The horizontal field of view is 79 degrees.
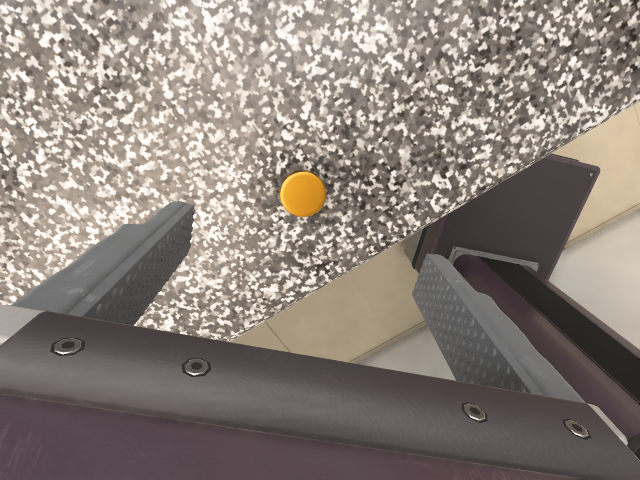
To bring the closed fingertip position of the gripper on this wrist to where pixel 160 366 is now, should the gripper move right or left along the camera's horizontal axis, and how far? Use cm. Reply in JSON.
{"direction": "left", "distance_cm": 2.1}

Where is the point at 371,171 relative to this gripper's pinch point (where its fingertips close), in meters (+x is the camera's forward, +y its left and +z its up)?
(0.169, -0.052, 0.069)

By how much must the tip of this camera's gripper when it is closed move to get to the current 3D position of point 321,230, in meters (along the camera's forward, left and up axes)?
(0.187, -0.007, 0.015)

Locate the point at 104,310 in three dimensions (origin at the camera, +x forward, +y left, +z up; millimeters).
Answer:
(99, 55, -18)

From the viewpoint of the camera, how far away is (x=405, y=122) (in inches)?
13.39

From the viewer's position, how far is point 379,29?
0.313m

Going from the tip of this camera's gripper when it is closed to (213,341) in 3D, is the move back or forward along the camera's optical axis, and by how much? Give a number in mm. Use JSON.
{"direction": "back", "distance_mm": 113}

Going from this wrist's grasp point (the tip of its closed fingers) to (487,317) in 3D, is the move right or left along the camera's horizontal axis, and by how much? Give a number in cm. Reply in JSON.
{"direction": "right", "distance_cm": 6.3}

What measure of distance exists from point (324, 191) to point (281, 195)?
3.9 cm

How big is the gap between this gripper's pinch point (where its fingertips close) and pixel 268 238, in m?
0.192

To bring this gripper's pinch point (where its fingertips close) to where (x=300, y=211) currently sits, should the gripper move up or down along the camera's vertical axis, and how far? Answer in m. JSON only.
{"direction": "up", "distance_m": 0.032}

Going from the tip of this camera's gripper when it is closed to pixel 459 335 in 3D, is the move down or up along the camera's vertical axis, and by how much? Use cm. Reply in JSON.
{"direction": "down", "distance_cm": 2.9}

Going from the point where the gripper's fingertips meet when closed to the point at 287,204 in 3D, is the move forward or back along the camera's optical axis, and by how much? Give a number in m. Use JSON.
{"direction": "forward", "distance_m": 0.165}

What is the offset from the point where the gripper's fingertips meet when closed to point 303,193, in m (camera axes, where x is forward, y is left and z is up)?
(0.162, 0.010, 0.048)

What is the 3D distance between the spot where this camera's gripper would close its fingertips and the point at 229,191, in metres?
0.192

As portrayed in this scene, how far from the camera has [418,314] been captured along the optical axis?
1.483 m

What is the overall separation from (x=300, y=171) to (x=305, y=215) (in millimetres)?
40

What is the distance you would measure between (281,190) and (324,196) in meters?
0.039

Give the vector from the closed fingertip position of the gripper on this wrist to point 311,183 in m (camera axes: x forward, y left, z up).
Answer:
(0.159, 0.002, 0.056)

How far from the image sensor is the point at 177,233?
154mm
